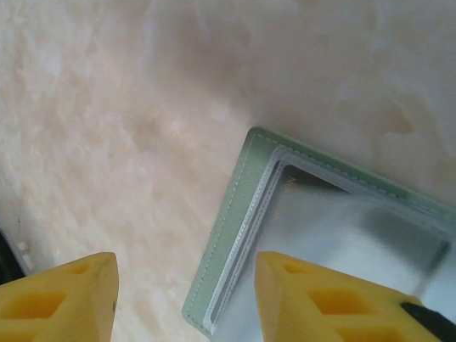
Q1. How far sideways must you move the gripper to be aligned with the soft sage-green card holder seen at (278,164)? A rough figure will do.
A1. Right: 4cm

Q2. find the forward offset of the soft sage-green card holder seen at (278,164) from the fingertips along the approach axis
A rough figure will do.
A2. 5cm

